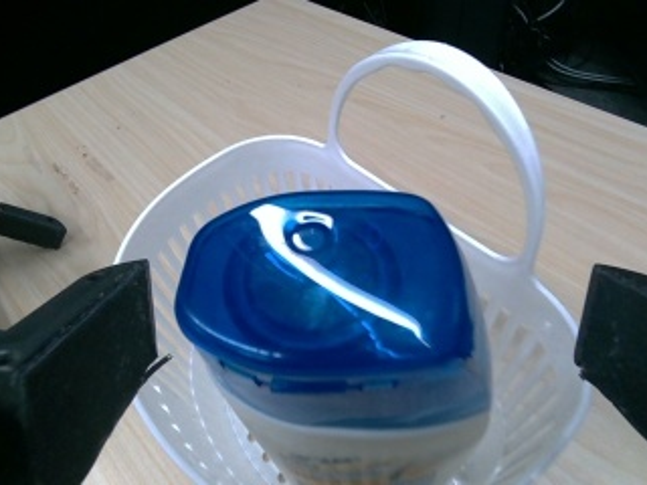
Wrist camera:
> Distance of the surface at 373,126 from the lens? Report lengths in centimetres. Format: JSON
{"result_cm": 35.5}
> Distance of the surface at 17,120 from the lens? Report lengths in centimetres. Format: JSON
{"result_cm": 40.5}
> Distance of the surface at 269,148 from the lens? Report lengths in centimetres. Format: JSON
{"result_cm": 19.2}
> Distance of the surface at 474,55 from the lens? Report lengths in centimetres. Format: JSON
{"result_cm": 124.2}
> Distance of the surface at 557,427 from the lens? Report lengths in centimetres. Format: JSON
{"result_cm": 11.6}
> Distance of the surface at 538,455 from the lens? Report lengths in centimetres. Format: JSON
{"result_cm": 11.5}
